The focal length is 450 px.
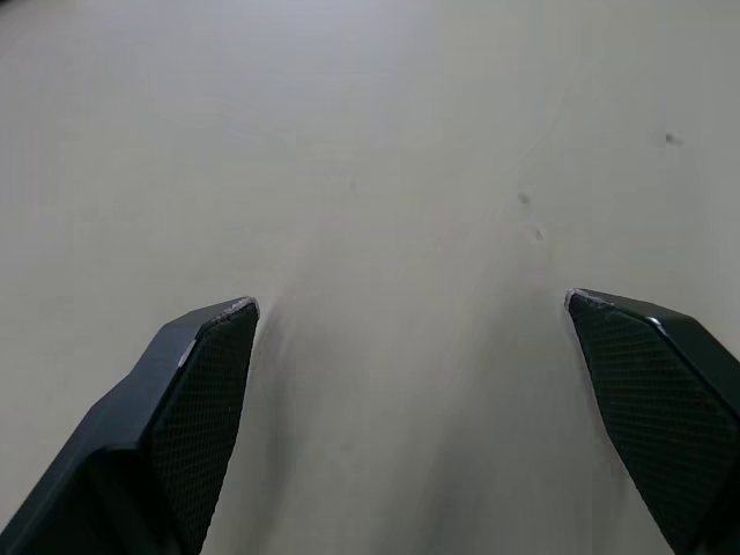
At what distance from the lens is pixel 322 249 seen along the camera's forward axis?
0.12m

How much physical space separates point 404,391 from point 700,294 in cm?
7.3

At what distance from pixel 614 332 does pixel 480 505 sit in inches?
1.64

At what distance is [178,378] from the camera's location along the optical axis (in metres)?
0.06

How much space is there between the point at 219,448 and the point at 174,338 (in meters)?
0.02

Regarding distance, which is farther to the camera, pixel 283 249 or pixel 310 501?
pixel 283 249

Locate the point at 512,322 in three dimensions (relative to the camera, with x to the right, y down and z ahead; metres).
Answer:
(0.033, 0.011, 0.106)

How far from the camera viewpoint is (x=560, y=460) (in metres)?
0.09

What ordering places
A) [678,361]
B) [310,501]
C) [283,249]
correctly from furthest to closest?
[283,249] → [310,501] → [678,361]

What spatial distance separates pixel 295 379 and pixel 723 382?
7.7 centimetres

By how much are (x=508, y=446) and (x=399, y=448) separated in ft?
0.07

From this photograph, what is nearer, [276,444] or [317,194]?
[276,444]

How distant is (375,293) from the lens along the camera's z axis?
11.2 centimetres

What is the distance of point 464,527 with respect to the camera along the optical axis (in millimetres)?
85

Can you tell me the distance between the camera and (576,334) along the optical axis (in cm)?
10.2

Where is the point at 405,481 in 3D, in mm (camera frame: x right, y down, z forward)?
(7, 41, 90)

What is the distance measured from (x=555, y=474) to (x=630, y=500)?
0.54 inches

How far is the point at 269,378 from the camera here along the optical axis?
102 millimetres

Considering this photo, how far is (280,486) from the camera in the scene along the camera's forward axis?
0.296ft

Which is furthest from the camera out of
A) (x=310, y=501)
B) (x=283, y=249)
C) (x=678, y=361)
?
(x=283, y=249)

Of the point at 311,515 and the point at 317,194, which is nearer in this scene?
the point at 311,515

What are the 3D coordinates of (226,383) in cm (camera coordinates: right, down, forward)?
(-2.6, 2.0, 8.3)

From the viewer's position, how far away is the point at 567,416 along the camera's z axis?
0.308 feet
